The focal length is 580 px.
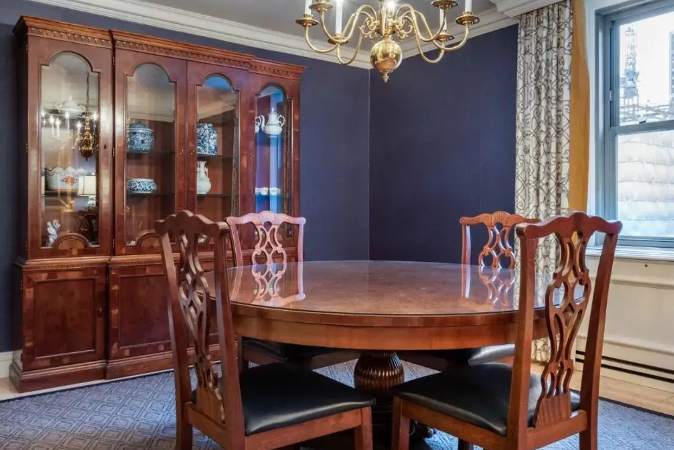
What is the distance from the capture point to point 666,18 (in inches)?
131

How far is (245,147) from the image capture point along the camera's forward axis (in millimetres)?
4112

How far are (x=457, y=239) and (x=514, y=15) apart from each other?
161 cm

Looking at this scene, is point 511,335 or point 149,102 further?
point 149,102

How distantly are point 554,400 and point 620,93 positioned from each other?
265cm

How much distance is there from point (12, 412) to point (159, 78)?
210 centimetres

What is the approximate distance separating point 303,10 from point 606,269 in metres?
3.24

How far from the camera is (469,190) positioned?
4268 mm

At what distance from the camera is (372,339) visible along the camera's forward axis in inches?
60.6

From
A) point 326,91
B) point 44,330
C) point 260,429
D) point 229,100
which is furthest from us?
point 326,91

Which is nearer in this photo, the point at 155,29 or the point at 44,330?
the point at 44,330

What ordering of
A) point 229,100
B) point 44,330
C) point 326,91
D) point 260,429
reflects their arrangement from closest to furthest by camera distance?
1. point 260,429
2. point 44,330
3. point 229,100
4. point 326,91

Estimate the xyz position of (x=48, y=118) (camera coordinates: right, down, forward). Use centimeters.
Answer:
(-165, -61, 353)

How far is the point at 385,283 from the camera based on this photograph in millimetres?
2097

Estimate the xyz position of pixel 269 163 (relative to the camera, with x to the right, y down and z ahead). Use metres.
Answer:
(-0.48, -0.44, 4.26)

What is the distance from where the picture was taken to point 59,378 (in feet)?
11.2

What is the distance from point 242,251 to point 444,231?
1.54m

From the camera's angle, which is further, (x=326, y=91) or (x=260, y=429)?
(x=326, y=91)

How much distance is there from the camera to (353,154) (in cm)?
515

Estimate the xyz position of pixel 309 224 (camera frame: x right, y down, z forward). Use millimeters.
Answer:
(-213, -1, 4875)

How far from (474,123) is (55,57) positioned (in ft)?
8.95

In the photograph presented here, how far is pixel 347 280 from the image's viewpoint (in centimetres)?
217

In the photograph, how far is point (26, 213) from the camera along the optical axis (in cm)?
348
